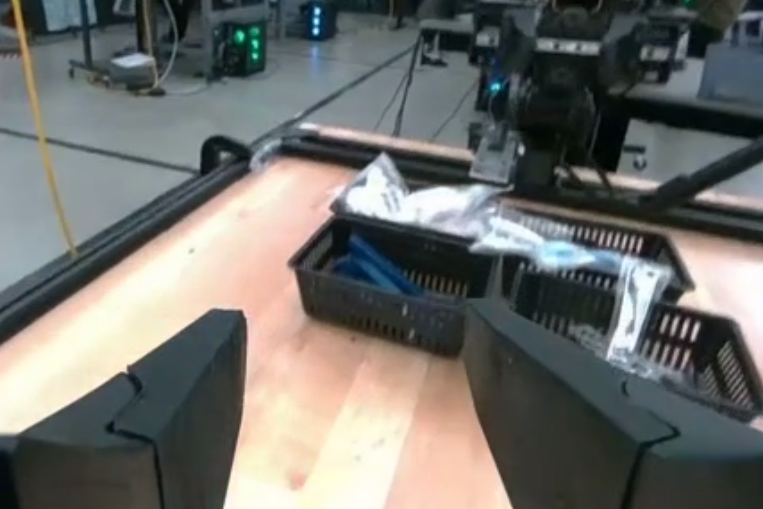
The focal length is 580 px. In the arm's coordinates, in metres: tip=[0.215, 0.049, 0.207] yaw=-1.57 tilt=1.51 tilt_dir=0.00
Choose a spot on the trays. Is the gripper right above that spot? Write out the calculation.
Trays: pixel (406, 300)
Where the gripper would land: below the picture
Error right in the picture ≈ 0.076 m
Error up in the picture ≈ 0.278 m
Picture right, in the arm's axes = (cos(yaw), sin(yaw)) = (cos(-1.57), sin(-1.57)) = (0.001, -1.000)
Picture up, in the arm's axes = (-sin(yaw), cos(yaw)) = (1.000, 0.001)
Move = error right · picture right + error up · picture up = 0.076 · (0.001, -1.000) + 0.278 · (1.000, 0.001) = (0.278, -0.076) m
Target = tip + move = (0.215, 0.049) + (0.278, -0.076) = (0.493, -0.027) m
Distance to move = √(0.278² + (-0.076)²) = 0.288 m
Lined up (within 0.02 m)? 0.288 ≥ 0.02, so no
